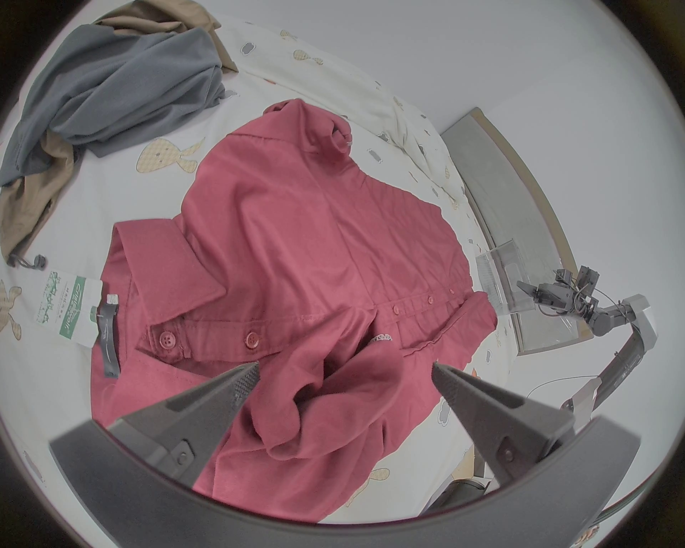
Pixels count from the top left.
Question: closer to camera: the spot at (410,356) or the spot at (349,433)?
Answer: the spot at (349,433)

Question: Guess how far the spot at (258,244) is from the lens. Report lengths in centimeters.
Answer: 14.4 cm

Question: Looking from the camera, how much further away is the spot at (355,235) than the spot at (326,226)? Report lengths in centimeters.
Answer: 3.6 cm

